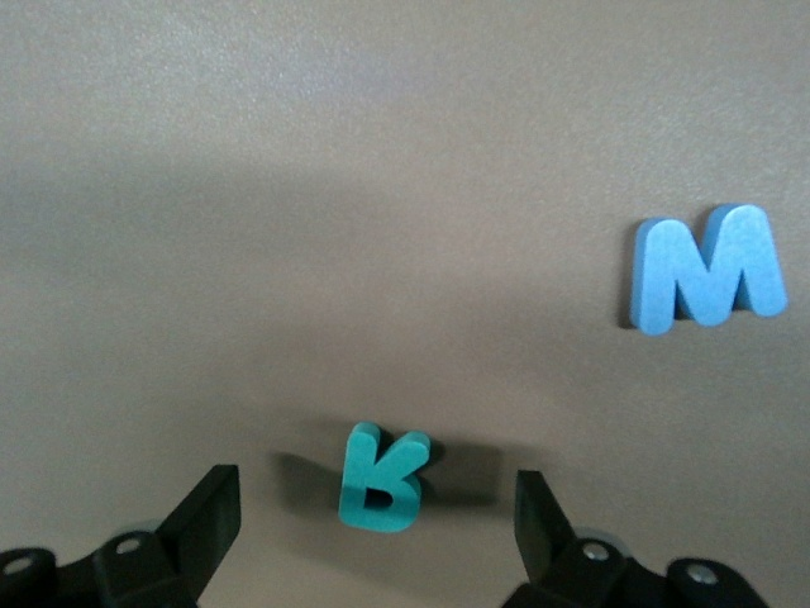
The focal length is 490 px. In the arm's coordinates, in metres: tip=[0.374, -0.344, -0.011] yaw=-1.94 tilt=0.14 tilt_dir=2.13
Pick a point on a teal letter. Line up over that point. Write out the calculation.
Teal letter: at (381, 478)
Spot straight below the gripper: (378, 495)
Error right in the picture ≈ 0.003 m
Error up in the picture ≈ 0.013 m
Picture right, in the arm's axes = (cos(yaw), sin(yaw)) = (cos(-1.94), sin(-1.94)) = (-0.361, -0.933)
Picture up, in the arm's axes = (-sin(yaw), cos(yaw)) = (0.933, -0.361)
Move = error right × picture right + error up × picture up = 0.003 × (-0.361, -0.933) + 0.013 × (0.933, -0.361) = (0.011, -0.007) m
Goal = tip + move = (0.374, -0.344) + (0.011, -0.007) = (0.385, -0.351) m
Distance to move = √(0.011² + (-0.007)²) = 0.013 m
Lined up before moving (within 0.02 m)? 0.013 < 0.02, so yes
